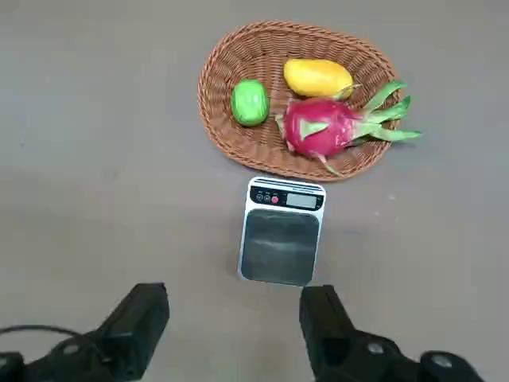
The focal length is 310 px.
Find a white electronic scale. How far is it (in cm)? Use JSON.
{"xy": [283, 215], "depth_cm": 58.5}
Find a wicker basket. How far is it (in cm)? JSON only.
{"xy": [255, 51], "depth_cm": 54.4}
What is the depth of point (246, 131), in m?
0.58
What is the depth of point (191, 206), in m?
0.61
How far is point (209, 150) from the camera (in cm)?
59.6
